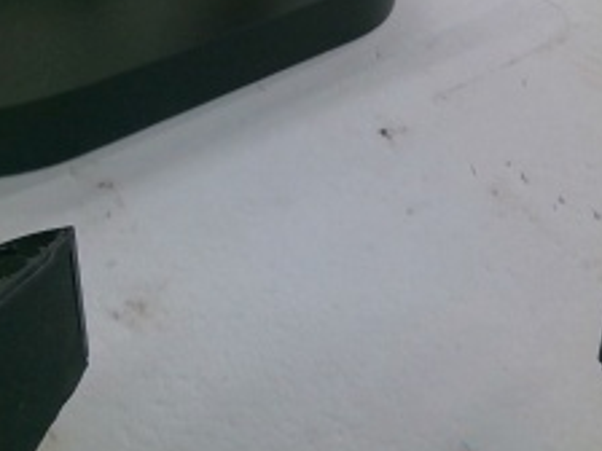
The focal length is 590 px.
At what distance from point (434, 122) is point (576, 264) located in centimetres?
8.5

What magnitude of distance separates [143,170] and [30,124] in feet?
0.138

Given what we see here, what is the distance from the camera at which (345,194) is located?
223mm

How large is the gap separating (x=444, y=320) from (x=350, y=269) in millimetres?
35

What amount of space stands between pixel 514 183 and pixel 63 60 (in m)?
0.201

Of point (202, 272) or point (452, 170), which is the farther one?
point (452, 170)

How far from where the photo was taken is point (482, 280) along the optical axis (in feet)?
0.668

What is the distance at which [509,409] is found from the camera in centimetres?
17.3

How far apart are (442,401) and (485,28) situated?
0.727 feet

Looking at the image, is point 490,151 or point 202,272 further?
point 490,151

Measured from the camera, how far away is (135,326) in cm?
17.7

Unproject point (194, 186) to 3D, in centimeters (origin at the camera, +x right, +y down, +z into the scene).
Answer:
(-4.0, -1.5, 21.7)

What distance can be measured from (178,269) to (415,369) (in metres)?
0.082

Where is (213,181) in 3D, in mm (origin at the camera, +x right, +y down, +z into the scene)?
(-33, -17, 220)

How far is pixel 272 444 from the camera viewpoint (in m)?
0.158

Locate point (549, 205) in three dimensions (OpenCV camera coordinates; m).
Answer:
(0.098, -0.008, 0.232)

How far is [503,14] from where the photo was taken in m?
0.327

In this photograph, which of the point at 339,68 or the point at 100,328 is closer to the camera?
the point at 100,328

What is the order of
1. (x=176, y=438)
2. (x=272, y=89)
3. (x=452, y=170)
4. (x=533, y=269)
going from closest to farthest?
(x=176, y=438) → (x=533, y=269) → (x=452, y=170) → (x=272, y=89)

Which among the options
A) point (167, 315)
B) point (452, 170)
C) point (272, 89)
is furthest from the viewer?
point (272, 89)

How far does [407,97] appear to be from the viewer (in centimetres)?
26.7

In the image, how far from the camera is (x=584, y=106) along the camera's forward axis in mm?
278

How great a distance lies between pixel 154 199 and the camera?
21.1 cm
